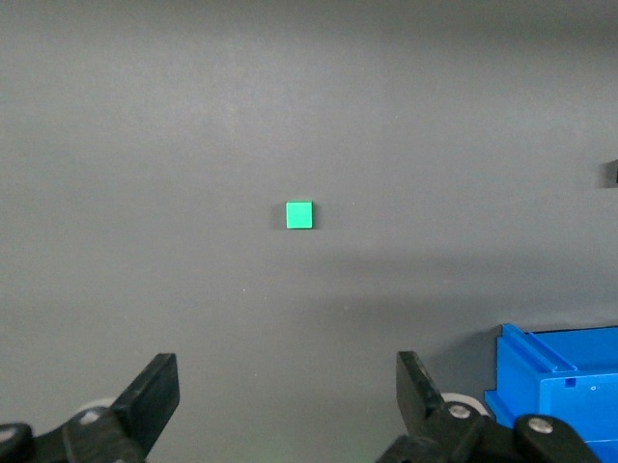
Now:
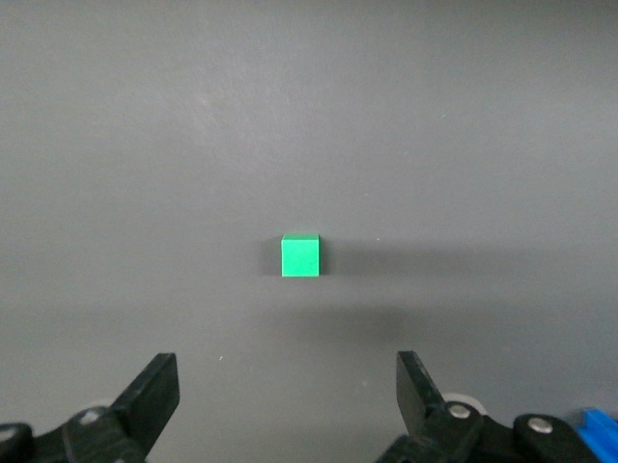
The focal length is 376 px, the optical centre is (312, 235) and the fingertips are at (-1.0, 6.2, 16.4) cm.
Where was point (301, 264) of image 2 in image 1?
[300, 219]
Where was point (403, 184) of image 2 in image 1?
[370, 165]
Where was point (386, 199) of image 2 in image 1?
[358, 175]
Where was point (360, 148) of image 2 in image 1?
[340, 140]
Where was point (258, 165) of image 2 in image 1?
[269, 152]
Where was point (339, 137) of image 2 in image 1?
[325, 132]
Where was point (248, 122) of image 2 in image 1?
[262, 122]
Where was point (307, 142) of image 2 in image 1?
[303, 136]
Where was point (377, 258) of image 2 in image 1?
[353, 216]
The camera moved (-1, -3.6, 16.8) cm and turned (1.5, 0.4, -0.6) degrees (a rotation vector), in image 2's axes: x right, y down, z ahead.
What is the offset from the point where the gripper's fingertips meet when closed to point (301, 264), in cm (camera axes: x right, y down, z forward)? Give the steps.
Same point in image 1: (300, 219)
Lens distortion: small
Without the rotation = (300, 219) rotated by (-1.5, -0.4, 0.6) degrees = (297, 229)
Parallax in y = 229 - 264 = -35 px
Pixels from centre = 229 - 235 = -6 px
Depth = (focal length * move down - pixels from centre * move ahead) / parallax = (376 * (-3.6) - (-6) * 16.8) / (-35) = (-1353.6 - (-100.8)) / (-35) = -1252.8 / (-35) = 35.8 cm
Right of the camera = (x - centre x) * depth / focal length = (301 - 312) * 35.8 / 376 = -1.0 cm
Down from the camera = (y - centre y) * depth / focal length = (264 - 235) * 35.8 / 376 = 2.8 cm
From the fingertips = (right, down, depth) - fingertips = (-1.0, 2.8, 35.8) - (-1.0, 6.2, 16.4) = (0.0, -3.4, 19.4) cm
Would closing now pinch that exact spot? no
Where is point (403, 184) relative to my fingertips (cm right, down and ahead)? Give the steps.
Same point in image 1: (370, 165)
Lens distortion: small
Without the rotation = (370, 165) rotated by (-1.5, -0.4, 0.6) degrees = (368, 176)
Parallax in x = 368 - 403 = -35 px
Pixels from centre = 368 - 312 = 56 px
Depth = (focal length * move right - pixels from centre * move ahead) / parallax = (376 * (-1) - 56 * 16.8) / (-35) = (-376 - 940.8) / (-35) = -1316.8 / (-35) = 37.6 cm
Right of the camera = (x - centre x) * depth / focal length = (403 - 312) * 37.6 / 376 = 9.1 cm
Down from the camera = (y - centre y) * depth / focal length = (184 - 235) * 37.6 / 376 = -5.1 cm
From the fingertips = (right, down, depth) - fingertips = (9.1, -5.1, 37.6) - (-1.0, 6.2, 16.4) = (10.1, -11.3, 21.2) cm
Would closing now pinch that exact spot? no
